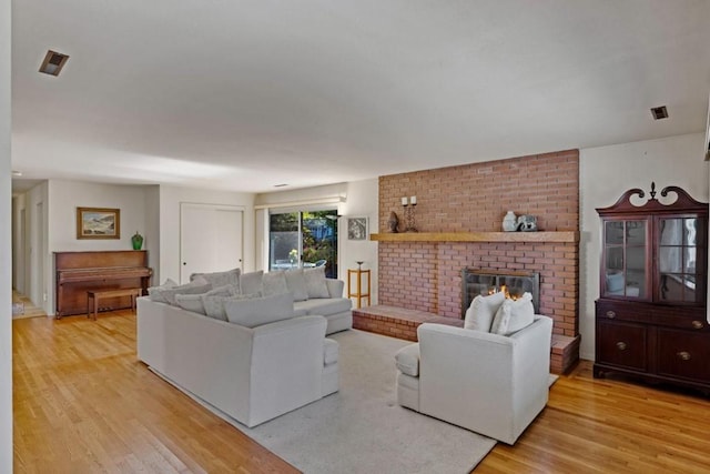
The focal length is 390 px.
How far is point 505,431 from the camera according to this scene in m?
2.56

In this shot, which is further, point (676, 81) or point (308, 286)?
point (308, 286)

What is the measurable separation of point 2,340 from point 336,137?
333 cm

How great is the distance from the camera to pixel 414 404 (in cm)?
301

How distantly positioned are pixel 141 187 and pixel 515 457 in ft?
25.0

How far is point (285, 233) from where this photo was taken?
8367 millimetres

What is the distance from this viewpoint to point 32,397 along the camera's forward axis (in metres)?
3.27

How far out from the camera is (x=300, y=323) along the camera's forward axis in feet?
10.1

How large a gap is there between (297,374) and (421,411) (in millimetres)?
975

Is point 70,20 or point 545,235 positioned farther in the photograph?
point 545,235

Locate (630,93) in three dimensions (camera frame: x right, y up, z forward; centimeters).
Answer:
(188, 98, 269)

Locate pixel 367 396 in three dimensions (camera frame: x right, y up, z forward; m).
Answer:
(0.11, -1.34, 3.32)

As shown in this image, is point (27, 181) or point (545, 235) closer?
point (545, 235)

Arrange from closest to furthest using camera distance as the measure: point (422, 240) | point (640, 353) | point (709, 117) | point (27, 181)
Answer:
point (709, 117), point (640, 353), point (422, 240), point (27, 181)

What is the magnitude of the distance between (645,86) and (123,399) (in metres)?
4.50

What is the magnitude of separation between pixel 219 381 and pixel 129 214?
19.1 ft

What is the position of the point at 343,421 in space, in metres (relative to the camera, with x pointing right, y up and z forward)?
(-0.09, -1.35, 2.89)

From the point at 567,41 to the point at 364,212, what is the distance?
478 centimetres

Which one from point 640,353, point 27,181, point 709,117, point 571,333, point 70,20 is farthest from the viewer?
point 27,181

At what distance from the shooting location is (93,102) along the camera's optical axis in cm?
285

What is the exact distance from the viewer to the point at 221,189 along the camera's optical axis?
804cm

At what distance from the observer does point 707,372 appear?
3291 mm

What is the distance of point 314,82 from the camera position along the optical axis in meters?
2.51
